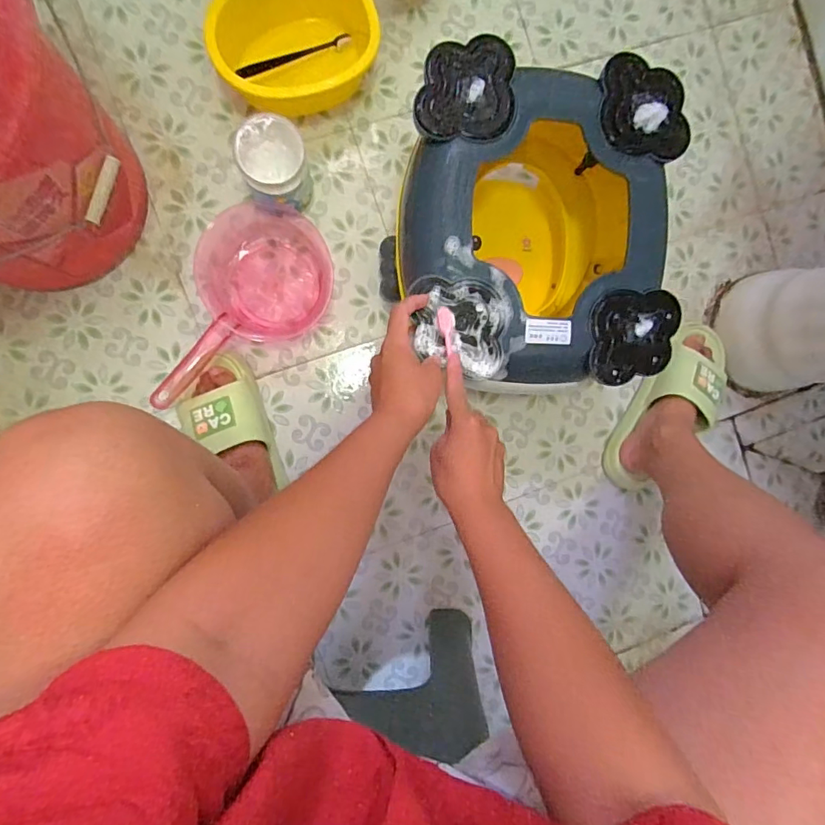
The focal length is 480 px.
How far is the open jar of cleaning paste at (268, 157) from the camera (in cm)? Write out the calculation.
Opposite edges: (272, 113), (272, 200)
Real span ≈ 11.2 cm
Span in the image = 200 - 113 = 87 px
Distance = focal length * real span / span in the image = 480 * 11.2 / 87 = 61.8 cm
